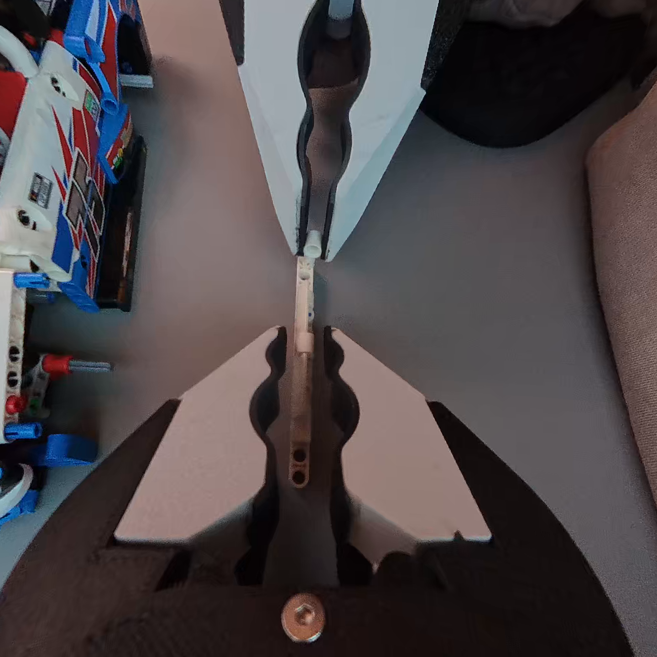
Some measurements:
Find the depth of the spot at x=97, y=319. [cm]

The depth is 15.4 cm.

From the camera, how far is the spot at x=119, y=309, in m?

I'd estimate 0.155 m.

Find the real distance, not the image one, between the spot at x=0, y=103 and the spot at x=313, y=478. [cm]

19.0 cm or so.

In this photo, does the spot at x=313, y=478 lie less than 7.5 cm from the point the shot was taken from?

nope

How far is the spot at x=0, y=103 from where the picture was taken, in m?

Maybe 0.145 m.

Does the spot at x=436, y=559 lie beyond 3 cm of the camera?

yep

